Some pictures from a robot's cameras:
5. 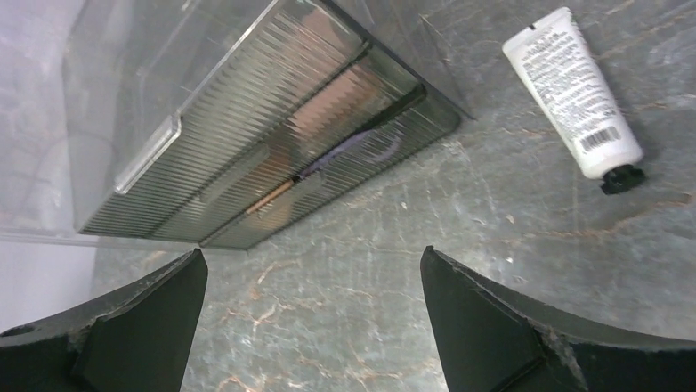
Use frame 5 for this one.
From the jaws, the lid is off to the right as seen in the photo.
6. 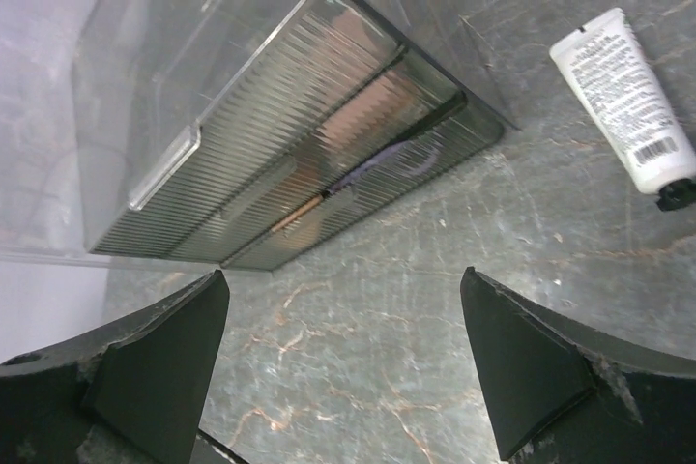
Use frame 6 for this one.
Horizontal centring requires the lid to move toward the left.
